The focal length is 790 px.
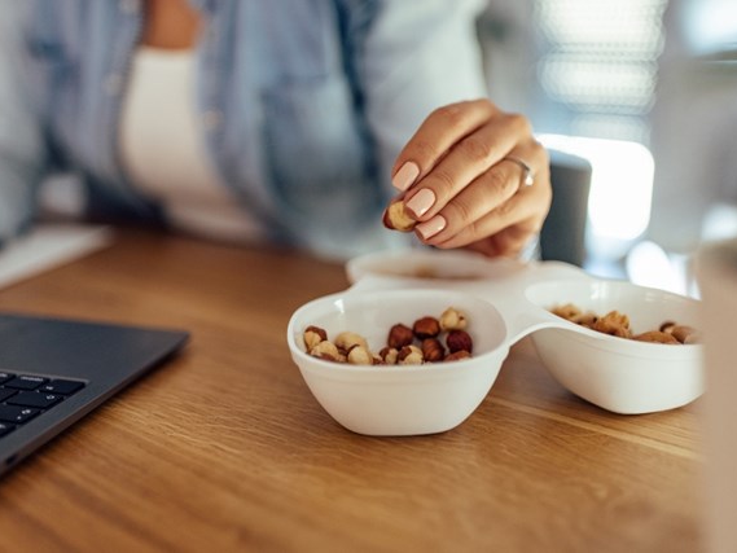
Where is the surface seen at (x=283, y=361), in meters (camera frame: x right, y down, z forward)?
(-0.06, 0.06, 0.51)

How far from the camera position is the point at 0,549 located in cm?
32

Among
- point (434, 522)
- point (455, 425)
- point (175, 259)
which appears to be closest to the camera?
point (434, 522)

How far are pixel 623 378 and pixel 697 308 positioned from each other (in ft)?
0.55

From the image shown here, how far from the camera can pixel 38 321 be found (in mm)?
574

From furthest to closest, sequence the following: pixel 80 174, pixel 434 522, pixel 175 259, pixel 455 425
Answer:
1. pixel 80 174
2. pixel 175 259
3. pixel 455 425
4. pixel 434 522

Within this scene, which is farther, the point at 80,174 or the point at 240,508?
the point at 80,174

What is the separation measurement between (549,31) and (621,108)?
0.35m

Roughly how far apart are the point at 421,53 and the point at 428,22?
0.03 m

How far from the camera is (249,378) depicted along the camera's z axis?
487mm

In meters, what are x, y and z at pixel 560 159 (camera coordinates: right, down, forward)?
(0.15, -0.09, 0.61)

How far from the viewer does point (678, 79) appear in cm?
230

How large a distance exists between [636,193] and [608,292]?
2.24 m

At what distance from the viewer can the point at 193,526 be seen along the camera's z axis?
33 centimetres

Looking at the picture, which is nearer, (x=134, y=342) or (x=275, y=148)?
(x=134, y=342)

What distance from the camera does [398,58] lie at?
0.81 metres

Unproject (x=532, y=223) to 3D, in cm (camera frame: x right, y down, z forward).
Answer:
(12, -4, 56)

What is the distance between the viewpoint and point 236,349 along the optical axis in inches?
21.2

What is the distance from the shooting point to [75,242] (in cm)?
83

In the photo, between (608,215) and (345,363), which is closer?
(345,363)

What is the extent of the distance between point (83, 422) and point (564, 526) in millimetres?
255

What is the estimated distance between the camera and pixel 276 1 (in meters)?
0.85

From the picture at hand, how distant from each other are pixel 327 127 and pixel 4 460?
1.96ft
